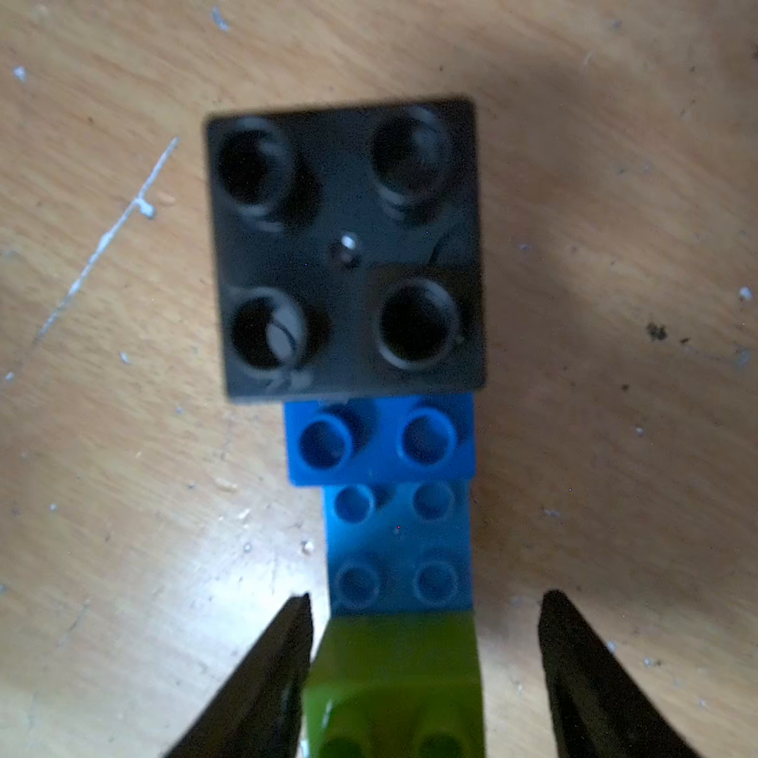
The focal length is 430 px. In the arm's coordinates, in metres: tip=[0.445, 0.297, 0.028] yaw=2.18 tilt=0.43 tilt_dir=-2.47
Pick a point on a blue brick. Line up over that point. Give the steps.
Blue brick: at (396, 527)
Spot straight below the gripper: (414, 618)
Offset right in the picture ≈ -0.003 m
Offset up in the picture ≈ 0.023 m
Picture right, in the arm's axes = (cos(yaw), sin(yaw)) = (cos(2.18), sin(2.18)) = (-0.572, 0.820)
Picture up, in the arm's axes = (-sin(yaw), cos(yaw)) = (-0.820, -0.572)
Move = offset right × picture right + offset up × picture up = -0.003 × (-0.572, 0.820) + 0.023 × (-0.820, -0.572) = (-0.017, -0.016) m
New position = tip + move = (0.445, 0.297) + (-0.017, -0.016) = (0.428, 0.281) m
Distance to move = √((-0.017)² + (-0.016)²) = 0.023 m
Already lined up (within 0.02 m)? 0.023 ≥ 0.02, so no
